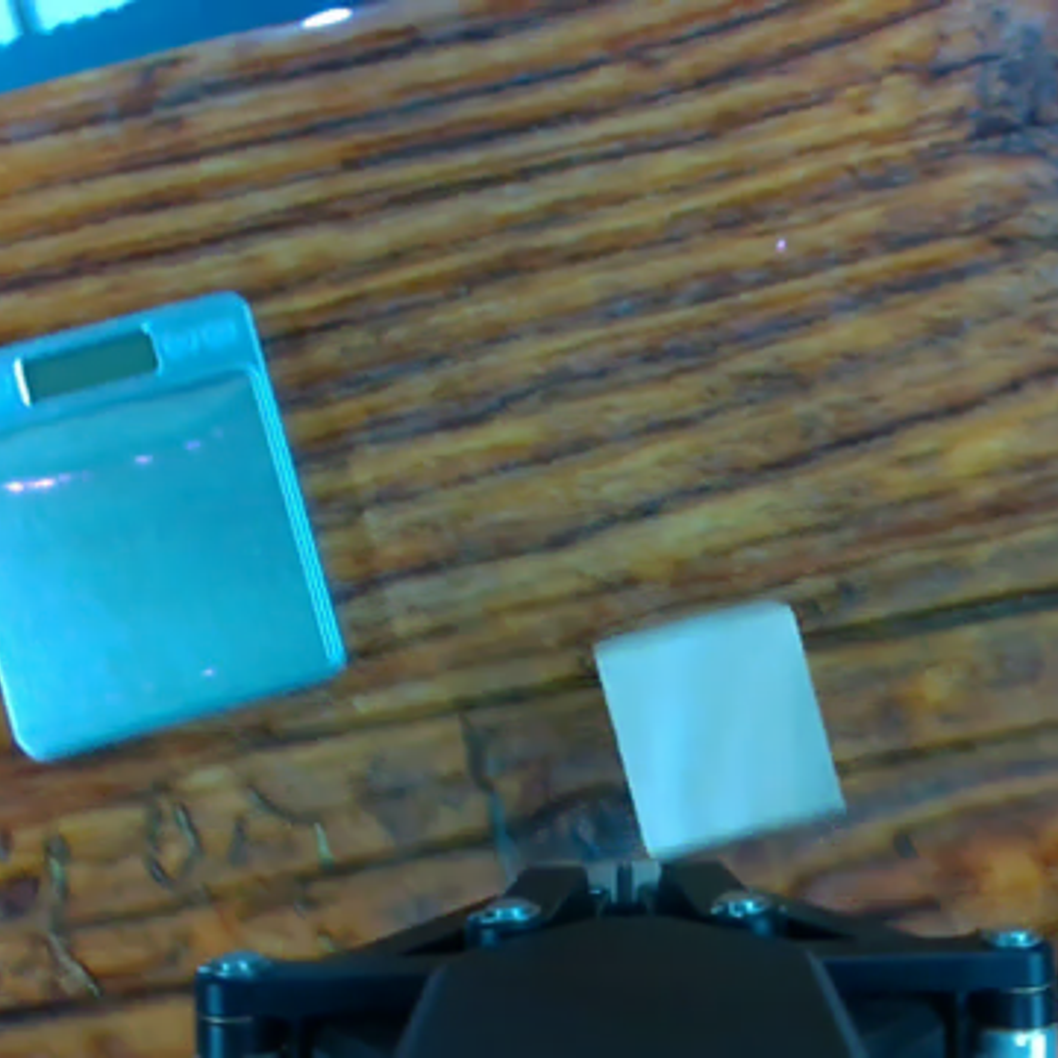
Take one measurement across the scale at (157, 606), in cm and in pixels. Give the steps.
True size ≈ 12.8 cm
Opposite edges: (78, 329), (186, 717)
Size in the image = √((186 - 78)² + (717 - 329)²) = 403 px
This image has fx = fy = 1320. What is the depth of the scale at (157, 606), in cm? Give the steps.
Distance from the camera = focal length × true size / size in the image = 1320 × 12.8 / 403 = 41.9 cm
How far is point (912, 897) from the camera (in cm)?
44.2
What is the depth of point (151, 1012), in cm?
43.3
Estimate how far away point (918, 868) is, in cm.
44.2
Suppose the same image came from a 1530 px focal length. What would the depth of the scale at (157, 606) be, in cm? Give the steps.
Distance from the camera = focal length × true size / size in the image = 1530 × 12.8 / 403 = 48.6 cm
